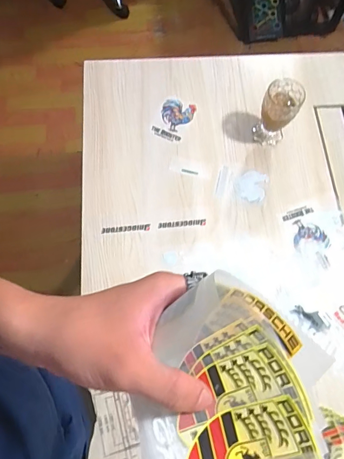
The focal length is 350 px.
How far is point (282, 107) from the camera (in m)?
0.693
